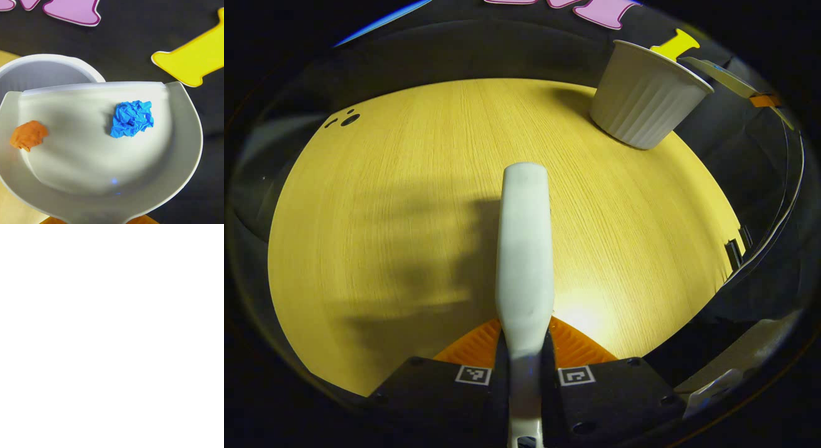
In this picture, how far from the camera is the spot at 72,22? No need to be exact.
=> 32 centimetres
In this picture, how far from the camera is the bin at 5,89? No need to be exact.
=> 27 centimetres
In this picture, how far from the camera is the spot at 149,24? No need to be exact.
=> 29 centimetres
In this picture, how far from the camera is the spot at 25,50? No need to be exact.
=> 45 centimetres
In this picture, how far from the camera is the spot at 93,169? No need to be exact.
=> 15 centimetres
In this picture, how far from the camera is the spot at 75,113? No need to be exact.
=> 17 centimetres
